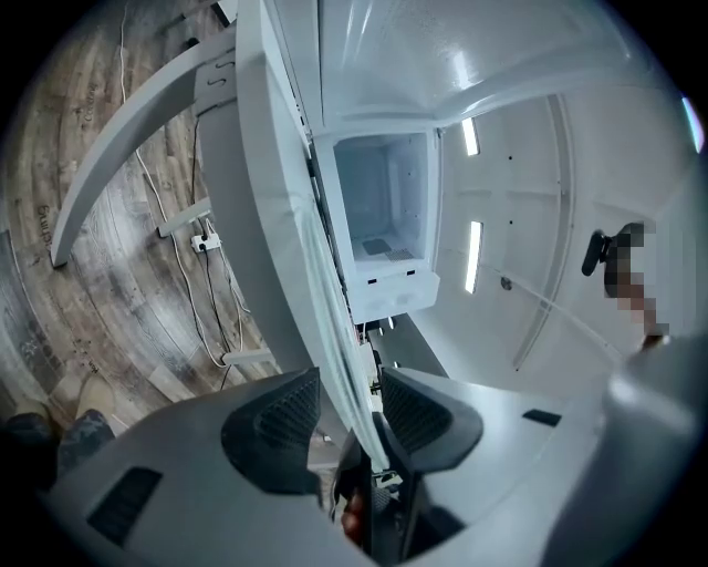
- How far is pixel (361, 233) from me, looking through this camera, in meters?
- ~0.569 m.
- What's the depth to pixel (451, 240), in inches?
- ~142.5 in.
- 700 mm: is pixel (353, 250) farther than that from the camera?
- No.
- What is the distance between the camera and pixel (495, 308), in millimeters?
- ~2520 mm.
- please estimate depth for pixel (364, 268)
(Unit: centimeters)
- ~39.9 cm.
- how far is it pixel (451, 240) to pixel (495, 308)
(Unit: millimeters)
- ~1878 mm.
